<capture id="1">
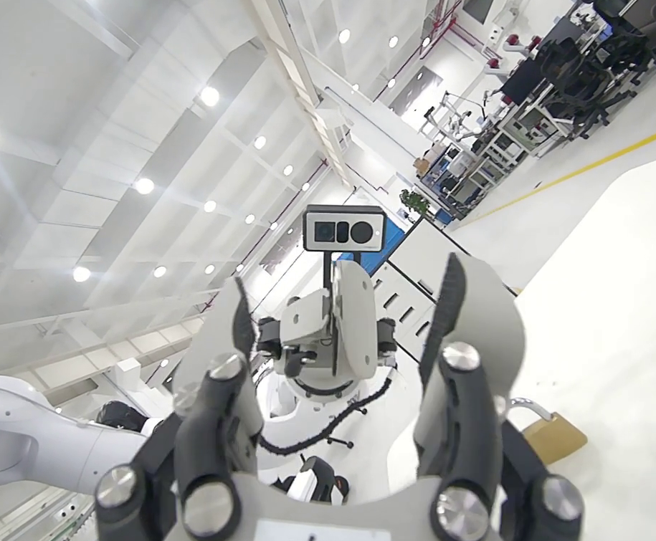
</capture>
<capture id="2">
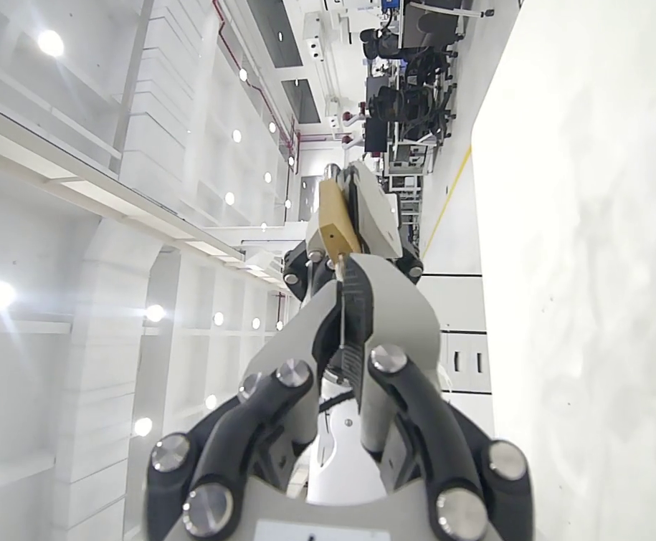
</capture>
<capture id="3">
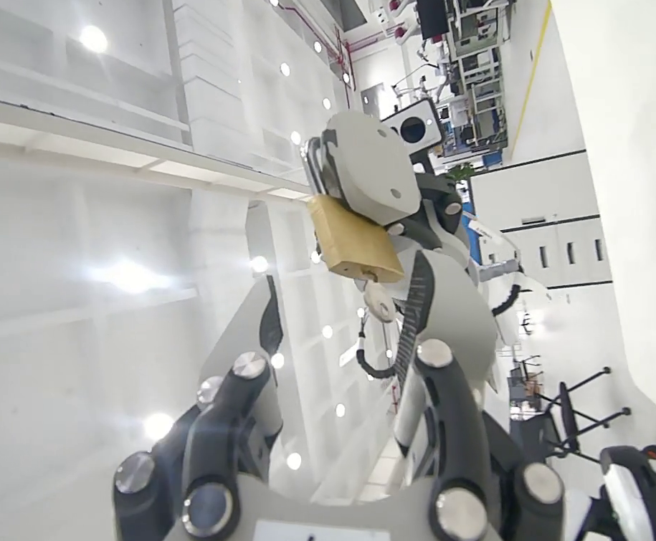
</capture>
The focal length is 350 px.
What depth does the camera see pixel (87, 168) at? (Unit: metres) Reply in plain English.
Close to 2.82 m.
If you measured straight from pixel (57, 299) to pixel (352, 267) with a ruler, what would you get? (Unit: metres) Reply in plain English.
Best guess: 3.32 m.
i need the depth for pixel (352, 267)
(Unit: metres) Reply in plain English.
It's about 0.17 m away.
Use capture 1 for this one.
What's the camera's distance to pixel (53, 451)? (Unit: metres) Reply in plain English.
Estimated at 0.42 m.
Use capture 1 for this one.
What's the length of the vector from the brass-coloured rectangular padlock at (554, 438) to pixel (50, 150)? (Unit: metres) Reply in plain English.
Somewhere around 4.50 m.
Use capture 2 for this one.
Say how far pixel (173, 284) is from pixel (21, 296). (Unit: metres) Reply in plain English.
The distance is about 2.03 m.
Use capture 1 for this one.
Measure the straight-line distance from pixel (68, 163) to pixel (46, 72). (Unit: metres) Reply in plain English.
Around 0.85 m, point to point.
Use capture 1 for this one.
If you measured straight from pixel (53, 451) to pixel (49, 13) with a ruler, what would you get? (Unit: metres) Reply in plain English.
3.61 m
